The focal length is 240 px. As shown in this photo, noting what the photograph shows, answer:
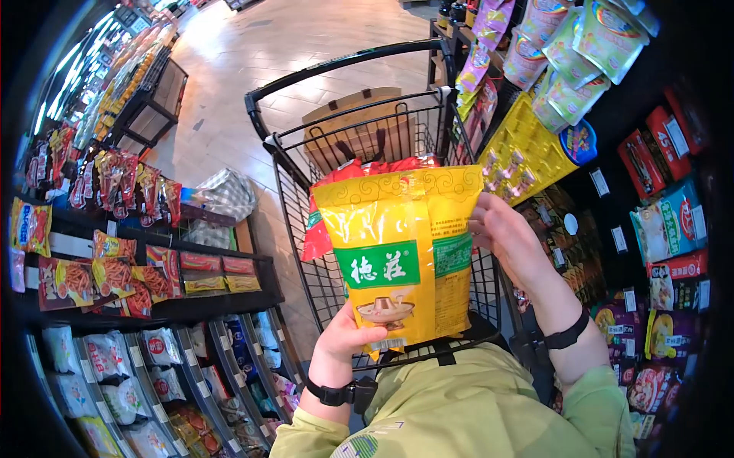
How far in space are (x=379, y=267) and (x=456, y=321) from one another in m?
0.140

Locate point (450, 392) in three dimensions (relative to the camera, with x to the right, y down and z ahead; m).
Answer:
(0.123, 0.241, 0.280)

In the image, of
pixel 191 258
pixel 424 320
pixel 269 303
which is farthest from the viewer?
pixel 269 303

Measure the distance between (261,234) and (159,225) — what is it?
89.3 cm

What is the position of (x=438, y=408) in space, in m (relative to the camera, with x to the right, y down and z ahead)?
(0.096, 0.241, 0.246)

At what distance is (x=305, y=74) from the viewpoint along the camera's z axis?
41.1cm

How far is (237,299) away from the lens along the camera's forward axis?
1.129 meters

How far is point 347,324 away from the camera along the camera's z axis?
0.296 m

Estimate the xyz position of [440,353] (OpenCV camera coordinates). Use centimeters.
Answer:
(14.6, 24.6, 41.6)

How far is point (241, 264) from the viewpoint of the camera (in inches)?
43.56

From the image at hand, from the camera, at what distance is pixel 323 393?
0.298m

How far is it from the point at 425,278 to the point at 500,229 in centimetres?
9.2

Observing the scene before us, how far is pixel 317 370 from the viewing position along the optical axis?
1.038 feet

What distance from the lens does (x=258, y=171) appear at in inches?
65.83

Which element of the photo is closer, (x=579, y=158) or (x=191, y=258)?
(x=579, y=158)

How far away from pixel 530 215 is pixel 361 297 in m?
0.999

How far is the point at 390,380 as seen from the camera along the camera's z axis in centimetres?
41.1

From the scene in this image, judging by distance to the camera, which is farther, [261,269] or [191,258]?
[261,269]

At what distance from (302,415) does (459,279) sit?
0.325m

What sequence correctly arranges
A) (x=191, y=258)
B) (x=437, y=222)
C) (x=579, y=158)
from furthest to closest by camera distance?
(x=191, y=258) → (x=579, y=158) → (x=437, y=222)

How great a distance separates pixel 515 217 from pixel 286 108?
234.6 cm

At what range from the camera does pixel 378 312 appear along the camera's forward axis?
26.6 cm
